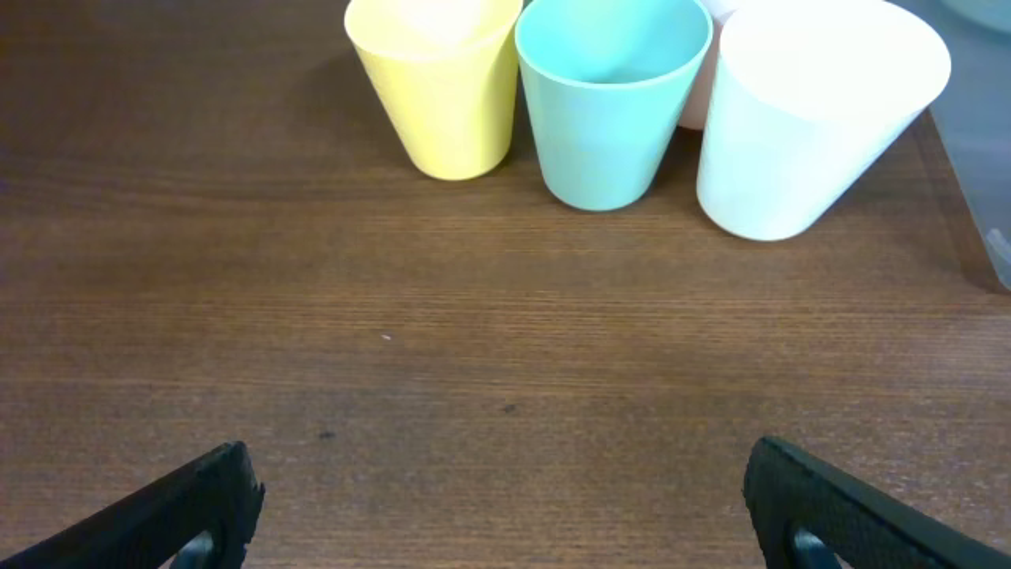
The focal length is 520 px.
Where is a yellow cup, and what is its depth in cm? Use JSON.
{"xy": [462, 70], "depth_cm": 21.2}
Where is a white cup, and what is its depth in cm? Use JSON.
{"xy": [833, 68], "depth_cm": 19.4}
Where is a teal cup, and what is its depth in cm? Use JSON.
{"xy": [612, 52], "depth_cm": 24.5}
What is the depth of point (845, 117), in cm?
16.8
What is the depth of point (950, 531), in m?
0.06
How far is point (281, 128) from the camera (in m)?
0.32
